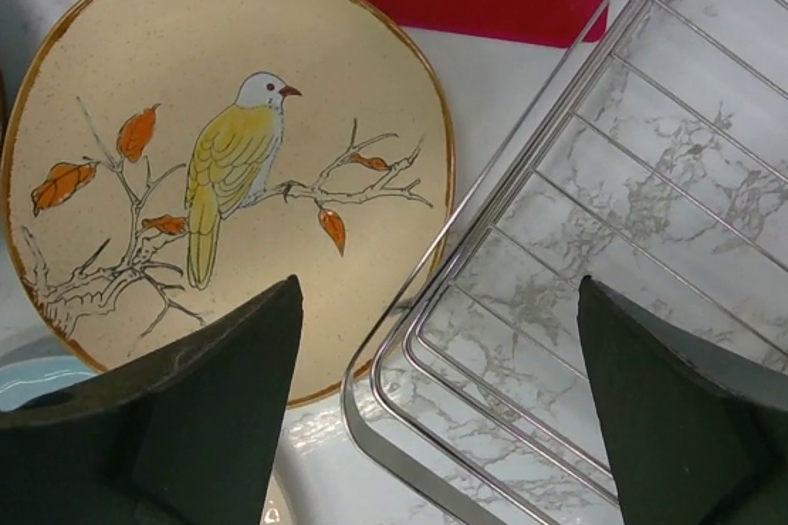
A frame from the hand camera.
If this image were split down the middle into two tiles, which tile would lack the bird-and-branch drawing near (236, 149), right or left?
right
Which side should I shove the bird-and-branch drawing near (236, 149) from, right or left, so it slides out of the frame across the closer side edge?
right
